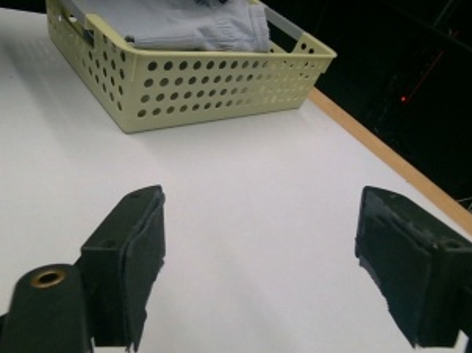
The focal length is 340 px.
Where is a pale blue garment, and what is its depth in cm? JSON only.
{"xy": [178, 25], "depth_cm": 31.1}
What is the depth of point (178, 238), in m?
0.245
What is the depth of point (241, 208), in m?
0.289
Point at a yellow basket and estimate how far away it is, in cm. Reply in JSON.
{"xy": [160, 89], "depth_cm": 29.5}
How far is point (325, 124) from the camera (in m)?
0.468
